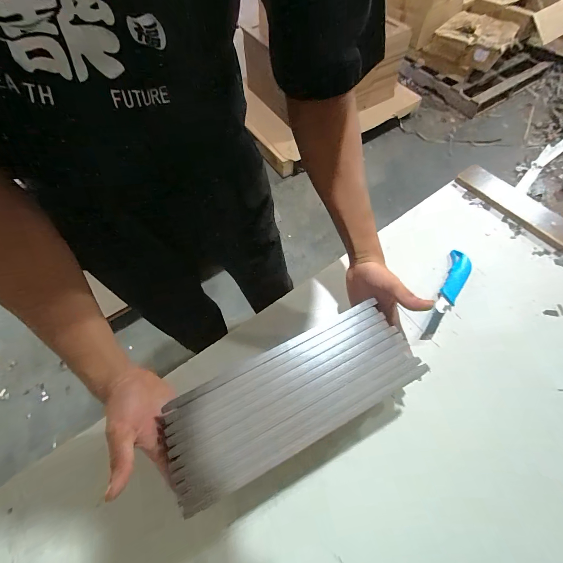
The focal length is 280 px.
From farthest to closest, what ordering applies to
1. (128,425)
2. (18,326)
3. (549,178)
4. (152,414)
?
(549,178)
(18,326)
(152,414)
(128,425)

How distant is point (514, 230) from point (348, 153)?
453 millimetres

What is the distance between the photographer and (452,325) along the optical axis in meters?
0.499

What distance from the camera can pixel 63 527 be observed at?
39.3 cm

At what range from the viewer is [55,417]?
117.2cm

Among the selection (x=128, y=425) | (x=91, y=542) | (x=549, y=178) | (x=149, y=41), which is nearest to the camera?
(x=149, y=41)

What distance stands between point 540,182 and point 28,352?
128.89 inches

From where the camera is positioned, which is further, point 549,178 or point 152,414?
point 549,178

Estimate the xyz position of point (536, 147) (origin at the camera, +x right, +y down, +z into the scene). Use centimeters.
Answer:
(182.3, -95.8, 197.5)

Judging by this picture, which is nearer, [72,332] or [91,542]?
[72,332]

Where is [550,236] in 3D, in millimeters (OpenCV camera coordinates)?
(559, -93, 573)

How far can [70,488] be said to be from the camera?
1.371 ft

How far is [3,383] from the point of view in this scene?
1.235 m

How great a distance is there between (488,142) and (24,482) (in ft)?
9.715

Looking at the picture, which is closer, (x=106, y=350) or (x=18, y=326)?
(x=106, y=350)

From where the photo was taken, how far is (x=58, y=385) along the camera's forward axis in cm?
124.1

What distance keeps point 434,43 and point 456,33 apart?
0.138 metres

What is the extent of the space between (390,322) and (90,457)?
519mm

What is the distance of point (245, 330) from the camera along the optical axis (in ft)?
1.739

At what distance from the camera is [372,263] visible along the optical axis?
1.362 feet

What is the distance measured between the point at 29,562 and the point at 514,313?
2.783 ft

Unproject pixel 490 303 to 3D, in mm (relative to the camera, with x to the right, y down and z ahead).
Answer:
(397, 43, 524)

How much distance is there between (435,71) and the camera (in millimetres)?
2113
